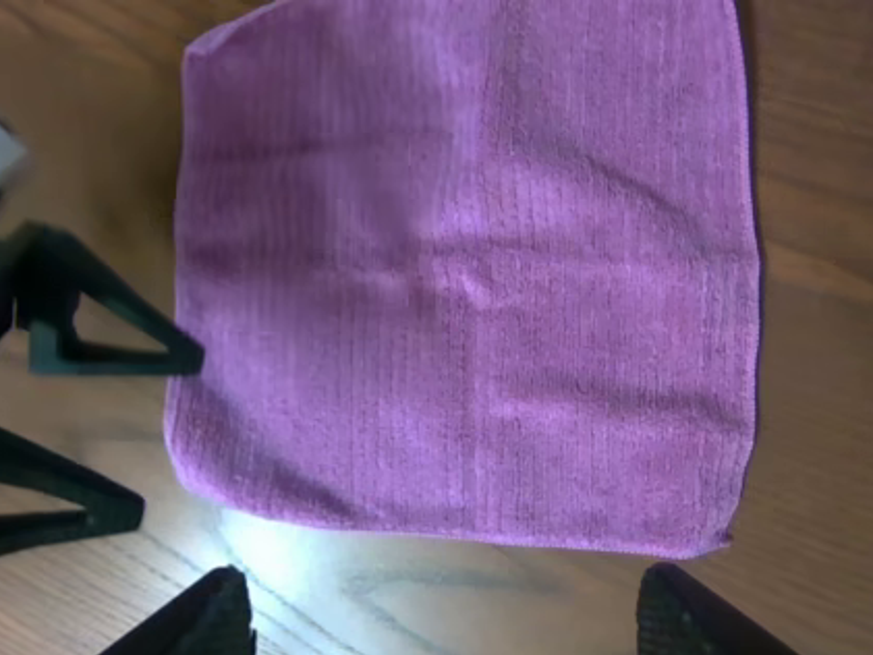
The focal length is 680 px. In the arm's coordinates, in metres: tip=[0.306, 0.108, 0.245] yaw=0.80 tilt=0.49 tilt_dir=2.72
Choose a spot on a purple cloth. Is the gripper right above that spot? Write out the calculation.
Purple cloth: pixel (467, 220)
Spot straight below the gripper: (525, 451)
Offset right in the image ≈ -0.030 m
Offset up in the image ≈ 0.119 m
Image right, in the arm's axes = (cos(yaw), sin(yaw)) = (cos(0.80), sin(0.80)) = (0.697, 0.717)
Image up, in the arm's axes = (-sin(yaw), cos(yaw)) = (-0.717, 0.697)
Move = offset right × image right + offset up × image up = -0.030 × (0.697, 0.717) + 0.119 × (-0.717, 0.697) = (-0.106, 0.061) m
Goal = tip + move = (0.306, 0.108) + (-0.106, 0.061) = (0.200, 0.169) m
Length of the move = √((-0.106)² + 0.061²) = 0.122 m
Lined up (within 0.02 m)? 0.122 ≥ 0.02, so no
